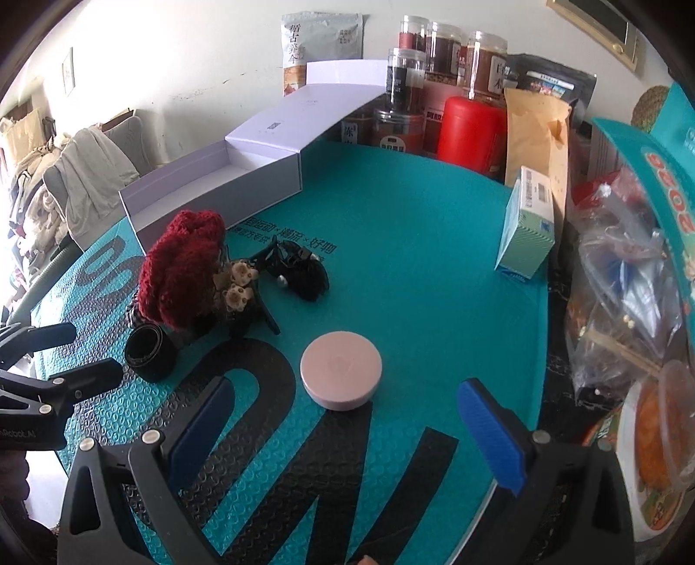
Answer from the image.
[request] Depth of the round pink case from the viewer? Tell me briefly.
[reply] The camera is 0.152 m from the round pink case.
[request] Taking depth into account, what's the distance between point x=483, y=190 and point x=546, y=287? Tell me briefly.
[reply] Roughly 0.165 m in a straight line.
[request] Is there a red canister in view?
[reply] yep
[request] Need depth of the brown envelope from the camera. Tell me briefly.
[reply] 0.229 m.
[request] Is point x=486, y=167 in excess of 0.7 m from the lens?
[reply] nope
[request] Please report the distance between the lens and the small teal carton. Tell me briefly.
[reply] The depth is 0.189 m.
